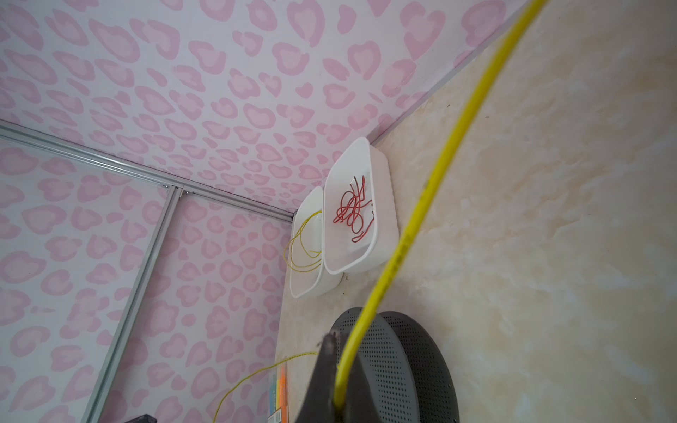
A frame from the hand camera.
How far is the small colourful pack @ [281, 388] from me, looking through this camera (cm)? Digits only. 59.9
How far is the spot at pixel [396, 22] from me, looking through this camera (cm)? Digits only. 37.0
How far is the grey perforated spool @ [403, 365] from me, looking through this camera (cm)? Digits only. 25.8
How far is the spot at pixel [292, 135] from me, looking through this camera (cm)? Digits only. 59.4
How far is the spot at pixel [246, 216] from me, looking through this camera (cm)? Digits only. 89.3
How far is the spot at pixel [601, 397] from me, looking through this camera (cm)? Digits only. 18.2
